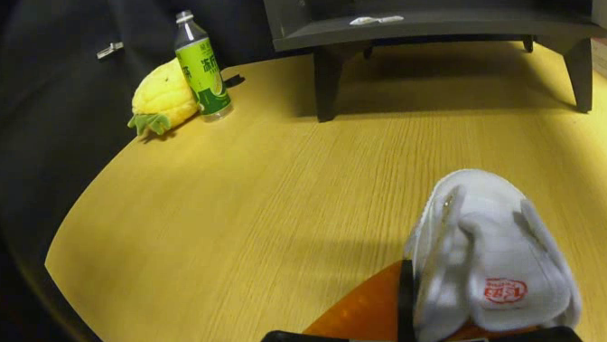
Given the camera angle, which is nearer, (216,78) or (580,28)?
(580,28)

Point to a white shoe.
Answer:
(490, 254)

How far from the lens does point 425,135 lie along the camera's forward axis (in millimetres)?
301

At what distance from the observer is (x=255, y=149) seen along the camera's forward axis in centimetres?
39.8

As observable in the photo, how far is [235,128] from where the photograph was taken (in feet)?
1.553

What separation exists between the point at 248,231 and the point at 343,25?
0.255m

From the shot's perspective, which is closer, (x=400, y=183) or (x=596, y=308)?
(x=596, y=308)

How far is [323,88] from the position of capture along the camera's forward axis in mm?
367

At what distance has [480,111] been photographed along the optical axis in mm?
301

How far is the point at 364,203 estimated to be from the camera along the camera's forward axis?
25.6 cm

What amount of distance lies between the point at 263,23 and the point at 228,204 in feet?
1.845

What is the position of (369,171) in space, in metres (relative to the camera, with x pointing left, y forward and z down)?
(-0.065, 0.286, 0.001)

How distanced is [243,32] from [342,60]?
0.465m

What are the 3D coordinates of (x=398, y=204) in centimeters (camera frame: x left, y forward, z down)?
(-7.9, 23.9, 3.3)

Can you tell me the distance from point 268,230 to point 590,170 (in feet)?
0.998

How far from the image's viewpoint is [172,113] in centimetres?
51.7

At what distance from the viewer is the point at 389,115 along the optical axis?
14.13 inches

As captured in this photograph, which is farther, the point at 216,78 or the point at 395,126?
the point at 216,78
